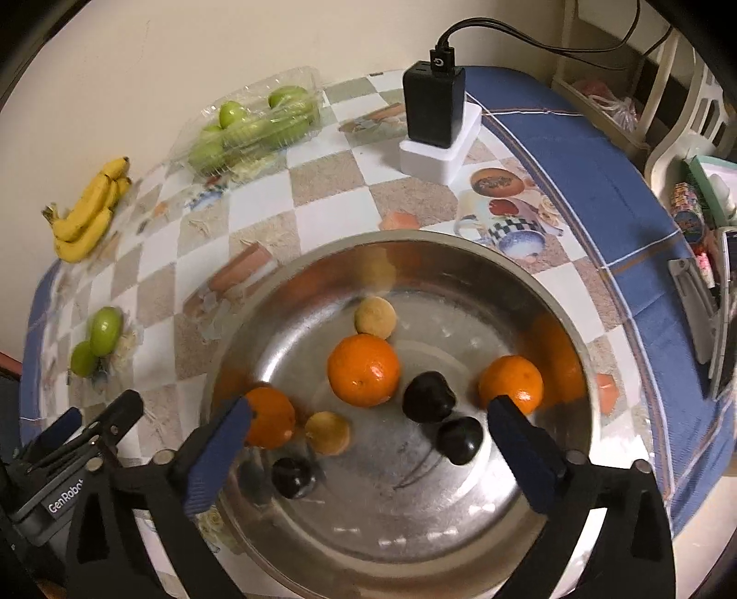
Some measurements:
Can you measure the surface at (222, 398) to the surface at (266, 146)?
about 25.5 cm

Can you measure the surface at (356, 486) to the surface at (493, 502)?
about 8.4 cm

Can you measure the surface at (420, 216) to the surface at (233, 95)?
about 31.4 cm

